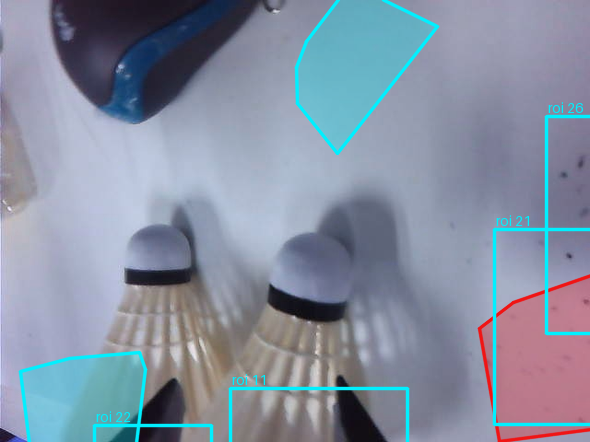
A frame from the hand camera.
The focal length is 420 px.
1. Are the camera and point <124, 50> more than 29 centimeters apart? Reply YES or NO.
NO
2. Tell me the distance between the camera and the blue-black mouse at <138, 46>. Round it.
Somewhere near 13 centimeters.
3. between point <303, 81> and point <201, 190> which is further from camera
I'd go with point <201, 190>.
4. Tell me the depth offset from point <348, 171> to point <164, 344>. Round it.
It's 2 centimeters deeper.
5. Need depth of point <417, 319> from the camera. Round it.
Close to 14 centimeters.
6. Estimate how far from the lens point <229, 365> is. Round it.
Estimated at 19 centimeters.
